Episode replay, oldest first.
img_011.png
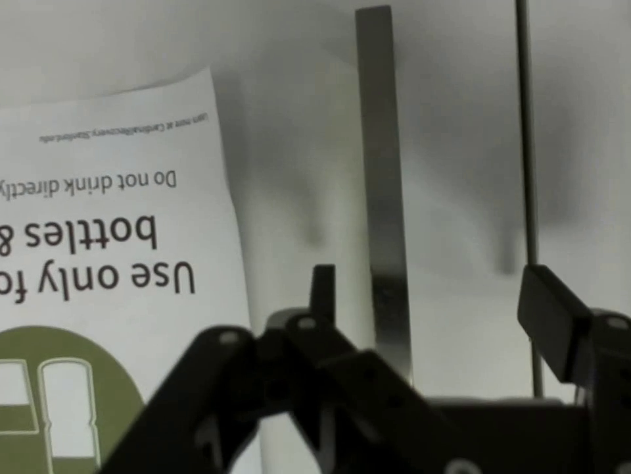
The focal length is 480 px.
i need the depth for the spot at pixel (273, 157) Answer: 0.196 metres
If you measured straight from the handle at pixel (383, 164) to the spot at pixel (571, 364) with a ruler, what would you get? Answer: 0.085 metres
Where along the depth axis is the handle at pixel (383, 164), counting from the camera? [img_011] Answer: 0.168 metres
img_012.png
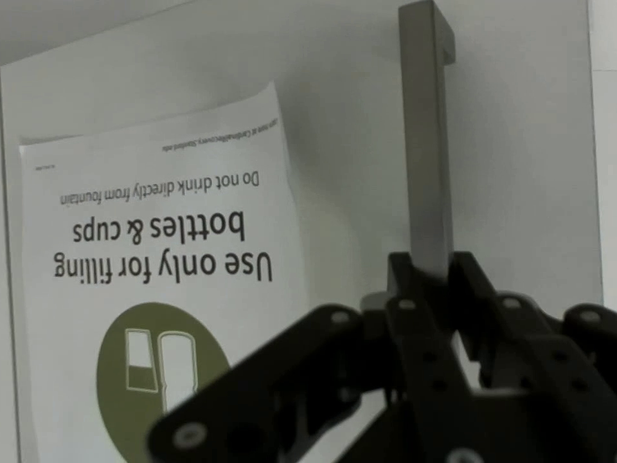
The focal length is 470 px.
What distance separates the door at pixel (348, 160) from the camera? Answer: 0.208 metres
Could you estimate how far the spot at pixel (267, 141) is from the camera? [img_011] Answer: 0.196 metres
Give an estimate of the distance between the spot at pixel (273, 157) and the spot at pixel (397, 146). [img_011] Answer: 0.054 metres
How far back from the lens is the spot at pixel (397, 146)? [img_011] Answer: 0.167 metres
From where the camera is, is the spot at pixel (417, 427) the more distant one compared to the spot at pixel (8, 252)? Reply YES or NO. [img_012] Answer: NO
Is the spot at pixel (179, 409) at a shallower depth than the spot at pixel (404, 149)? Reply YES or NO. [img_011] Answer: YES
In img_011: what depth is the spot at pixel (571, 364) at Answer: 0.127 metres
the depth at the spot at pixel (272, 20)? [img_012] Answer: 0.225 metres
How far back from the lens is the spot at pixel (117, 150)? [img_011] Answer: 0.206 metres
